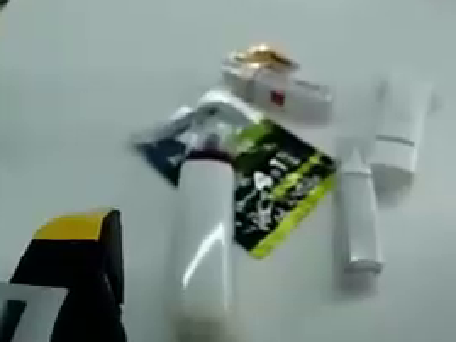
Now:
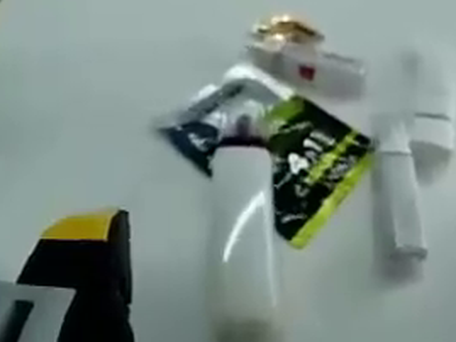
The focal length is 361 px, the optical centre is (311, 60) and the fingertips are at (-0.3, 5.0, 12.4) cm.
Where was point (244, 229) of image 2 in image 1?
[203, 238]
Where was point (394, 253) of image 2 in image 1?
[349, 266]
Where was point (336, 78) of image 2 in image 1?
[305, 104]
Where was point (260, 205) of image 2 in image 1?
[220, 217]
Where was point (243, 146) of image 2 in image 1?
[206, 160]
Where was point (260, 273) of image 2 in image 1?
[217, 279]
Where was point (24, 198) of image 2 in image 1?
[10, 204]
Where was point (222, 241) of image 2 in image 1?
[183, 248]
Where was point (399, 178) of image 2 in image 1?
[358, 197]
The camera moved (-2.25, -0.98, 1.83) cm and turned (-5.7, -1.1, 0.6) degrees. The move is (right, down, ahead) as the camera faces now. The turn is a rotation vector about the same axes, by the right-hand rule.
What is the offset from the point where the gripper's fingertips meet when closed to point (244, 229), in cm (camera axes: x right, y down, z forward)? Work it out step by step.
Same point in image 1: (203, 238)
Lens distortion: too large to triangulate
Depth by eye ≈ 19.0 cm
Right of the camera ≈ -3.9 cm
Down from the camera ≈ 9.8 cm
Offset = (right, down, depth) - fingertips = (-3.9, 9.8, 19.0) - (-0.3, 5.0, 12.4) = (-3.6, 4.8, 6.6) cm
Between the fingers? no
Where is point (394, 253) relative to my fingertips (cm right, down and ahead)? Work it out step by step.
Same point in image 1: (349, 266)
Lens distortion: too large to triangulate
Depth by eye ≈ 20.1 cm
Right of the camera ≈ 5.3 cm
Down from the camera ≈ 12.3 cm
Offset = (right, down, depth) - fingertips = (5.3, 12.3, 20.1) - (-0.3, 5.0, 12.4) = (5.6, 7.3, 7.7) cm
Between the fingers? no
